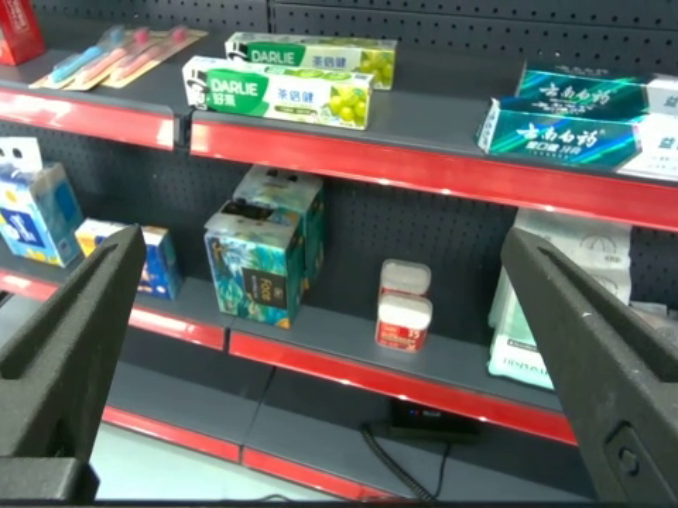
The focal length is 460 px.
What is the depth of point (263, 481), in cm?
99.6
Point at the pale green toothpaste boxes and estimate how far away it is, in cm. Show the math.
Position in the image: (280, 92)
Endpoints: (184, 83), (369, 102)
Span in pixels = √((369 − 184)² + (102 − 83)²) = 186 px
Actual span ≈ 21.6 cm
Depth = focal length × actual span / span in pixels = 460 × 21.6 / 186 = 53.4 cm
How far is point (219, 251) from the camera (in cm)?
70.4
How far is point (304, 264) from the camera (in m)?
0.787
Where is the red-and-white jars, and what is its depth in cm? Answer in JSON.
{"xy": [401, 305], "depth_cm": 73.0}
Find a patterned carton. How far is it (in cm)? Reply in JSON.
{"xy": [263, 243], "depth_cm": 67.2}
